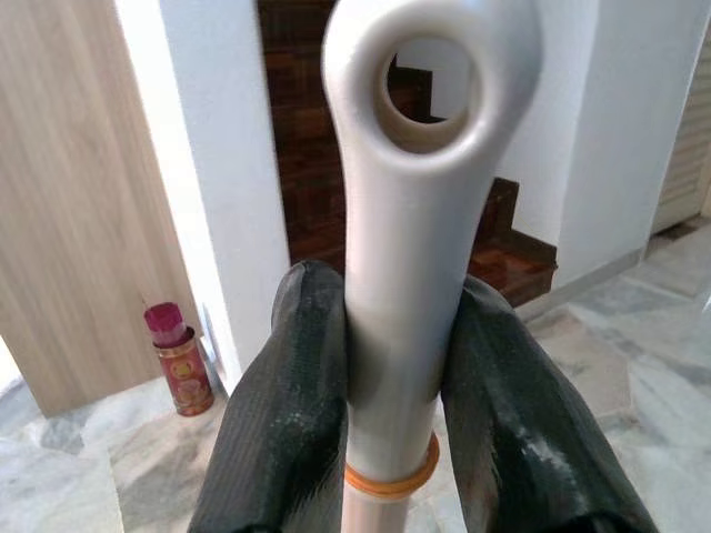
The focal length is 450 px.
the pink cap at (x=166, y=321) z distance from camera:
1003 millimeters
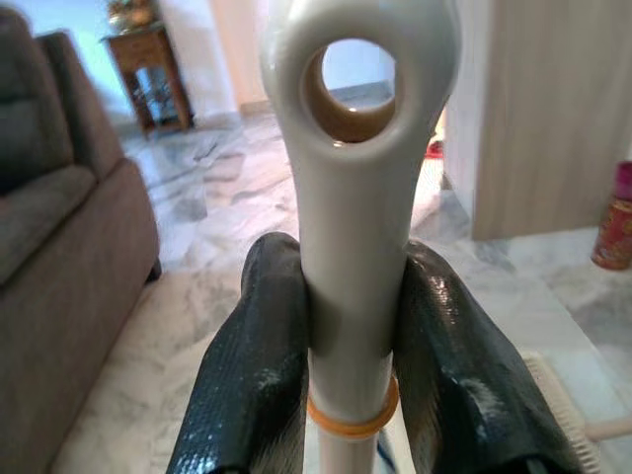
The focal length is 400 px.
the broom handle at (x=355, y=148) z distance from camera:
60 millimeters
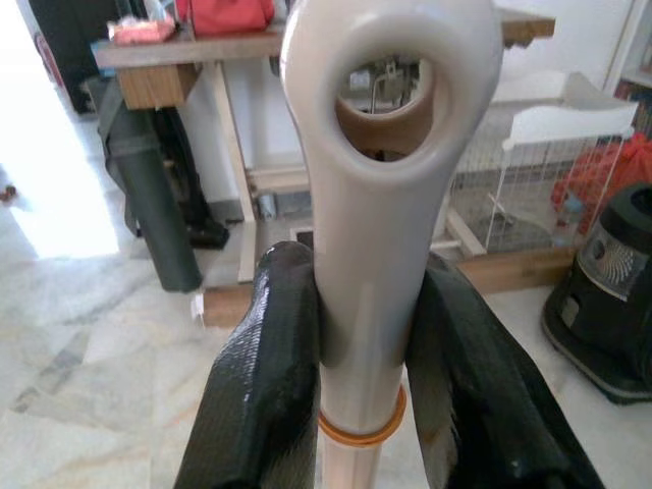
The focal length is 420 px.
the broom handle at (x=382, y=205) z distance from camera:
62 millimeters
